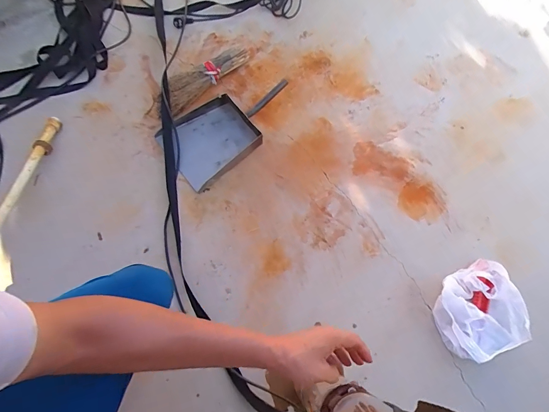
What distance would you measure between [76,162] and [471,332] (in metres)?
1.086

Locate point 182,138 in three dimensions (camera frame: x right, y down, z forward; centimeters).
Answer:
(-25.8, -19.0, 93.0)

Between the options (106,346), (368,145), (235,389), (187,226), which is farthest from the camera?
(368,145)

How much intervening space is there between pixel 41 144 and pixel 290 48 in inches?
29.32

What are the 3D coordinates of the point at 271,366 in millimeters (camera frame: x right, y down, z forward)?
(-3, 198, 409)

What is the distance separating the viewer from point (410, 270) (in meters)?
0.877

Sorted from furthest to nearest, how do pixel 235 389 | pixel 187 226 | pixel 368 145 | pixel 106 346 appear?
pixel 368 145
pixel 187 226
pixel 235 389
pixel 106 346

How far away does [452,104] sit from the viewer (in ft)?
3.480

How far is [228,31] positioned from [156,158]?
0.447 meters

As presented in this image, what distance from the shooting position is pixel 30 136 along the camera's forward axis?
86.0 cm

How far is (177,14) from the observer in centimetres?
98.4

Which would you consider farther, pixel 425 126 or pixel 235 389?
pixel 425 126

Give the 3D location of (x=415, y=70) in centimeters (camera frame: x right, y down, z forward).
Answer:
(45.4, -43.5, 106.9)

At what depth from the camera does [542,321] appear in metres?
0.827

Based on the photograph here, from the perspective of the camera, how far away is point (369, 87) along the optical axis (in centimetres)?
104.4

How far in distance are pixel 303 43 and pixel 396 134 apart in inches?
16.00

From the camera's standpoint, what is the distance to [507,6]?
1172 mm

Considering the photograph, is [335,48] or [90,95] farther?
[335,48]

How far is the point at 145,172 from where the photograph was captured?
0.917 metres

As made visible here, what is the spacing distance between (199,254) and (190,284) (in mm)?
78

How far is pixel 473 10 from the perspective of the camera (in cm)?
113.8

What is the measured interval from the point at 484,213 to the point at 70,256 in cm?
108.8

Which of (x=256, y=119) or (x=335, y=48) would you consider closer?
(x=256, y=119)
